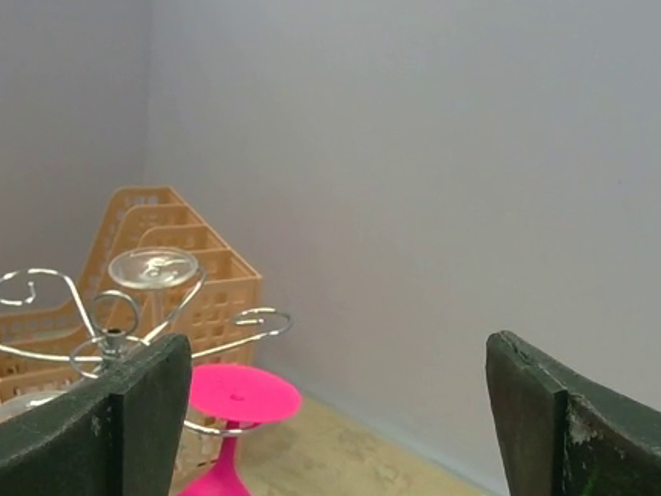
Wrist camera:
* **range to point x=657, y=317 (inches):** 25.5
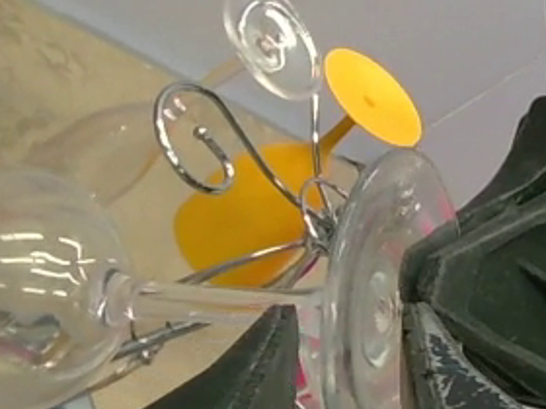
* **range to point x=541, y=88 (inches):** 41.6
